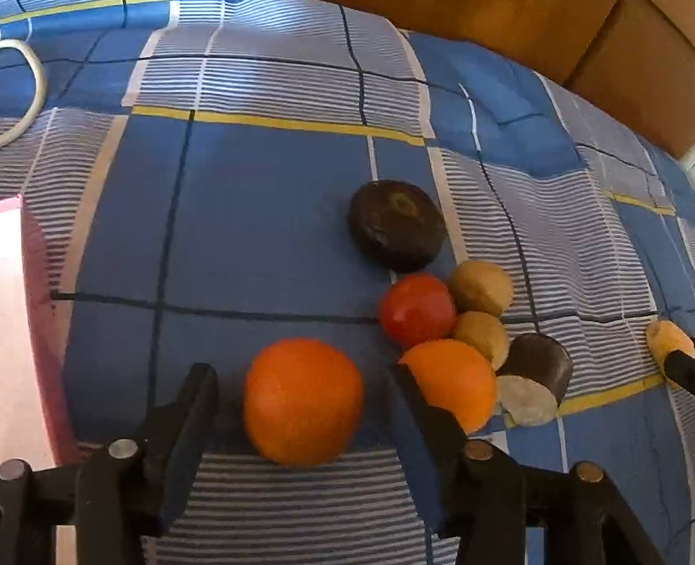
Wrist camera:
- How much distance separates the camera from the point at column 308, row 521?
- around 11.3 centimetres
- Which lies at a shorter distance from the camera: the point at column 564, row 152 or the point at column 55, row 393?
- the point at column 55, row 393
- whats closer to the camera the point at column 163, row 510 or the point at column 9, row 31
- the point at column 163, row 510
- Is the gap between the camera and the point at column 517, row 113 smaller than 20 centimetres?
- no
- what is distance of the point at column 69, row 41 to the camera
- around 18.3 centimetres
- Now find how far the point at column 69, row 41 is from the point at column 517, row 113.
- around 33.3 centimetres
